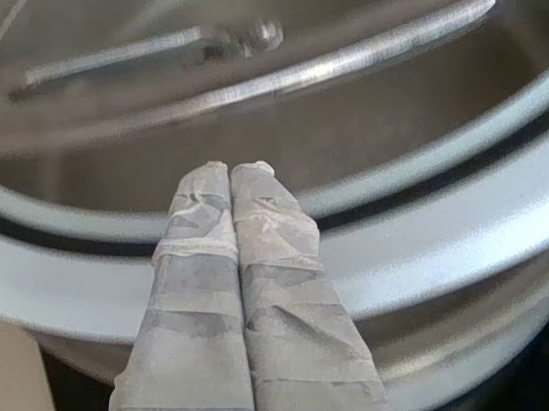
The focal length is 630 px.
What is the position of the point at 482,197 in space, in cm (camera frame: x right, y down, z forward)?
(4.8, -0.2, 15.7)

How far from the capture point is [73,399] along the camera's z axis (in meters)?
0.350

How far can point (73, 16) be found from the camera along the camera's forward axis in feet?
1.263

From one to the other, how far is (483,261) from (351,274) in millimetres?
29

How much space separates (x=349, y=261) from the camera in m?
0.154

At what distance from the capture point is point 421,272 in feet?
0.497

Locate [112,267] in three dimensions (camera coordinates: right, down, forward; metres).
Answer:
(-0.045, 0.017, 0.170)

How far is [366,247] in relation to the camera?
15.6 cm

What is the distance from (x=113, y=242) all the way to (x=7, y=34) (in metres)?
0.220

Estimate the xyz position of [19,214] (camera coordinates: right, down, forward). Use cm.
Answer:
(-8.1, 0.3, 19.3)

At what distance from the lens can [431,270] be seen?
5.96 inches

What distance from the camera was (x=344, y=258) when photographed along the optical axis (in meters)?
0.156

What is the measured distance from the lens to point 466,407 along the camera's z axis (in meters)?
0.322

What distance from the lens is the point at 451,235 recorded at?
153mm
